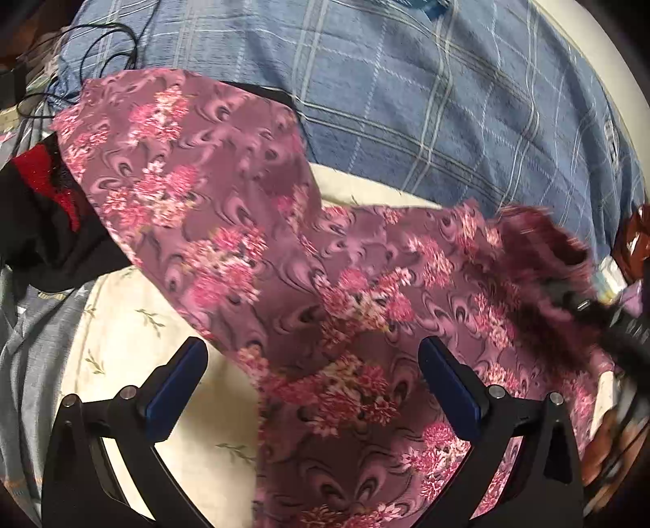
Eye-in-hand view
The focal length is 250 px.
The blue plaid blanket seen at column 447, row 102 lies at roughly 26 cm from the camera.
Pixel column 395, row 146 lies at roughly 32 cm from the camera.
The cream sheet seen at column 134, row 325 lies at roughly 18 cm from the camera.
